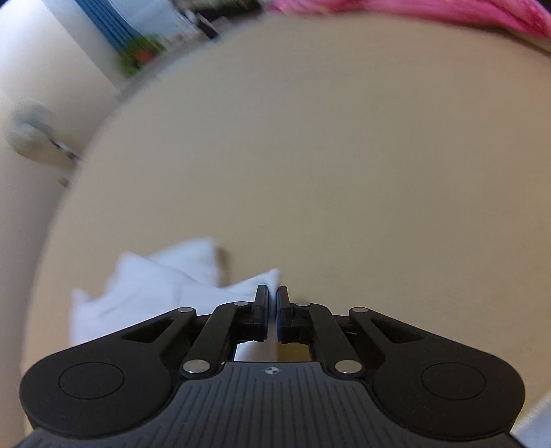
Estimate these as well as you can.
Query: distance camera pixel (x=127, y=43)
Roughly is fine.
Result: 154 centimeters.
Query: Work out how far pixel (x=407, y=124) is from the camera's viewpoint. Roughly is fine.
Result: 28 centimeters.
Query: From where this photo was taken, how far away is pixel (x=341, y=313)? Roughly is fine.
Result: 20 centimeters.
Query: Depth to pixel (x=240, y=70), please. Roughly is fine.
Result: 63 centimeters.
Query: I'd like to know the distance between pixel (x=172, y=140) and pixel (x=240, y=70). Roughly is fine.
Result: 30 centimeters.
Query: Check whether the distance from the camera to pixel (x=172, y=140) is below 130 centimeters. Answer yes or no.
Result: Yes.
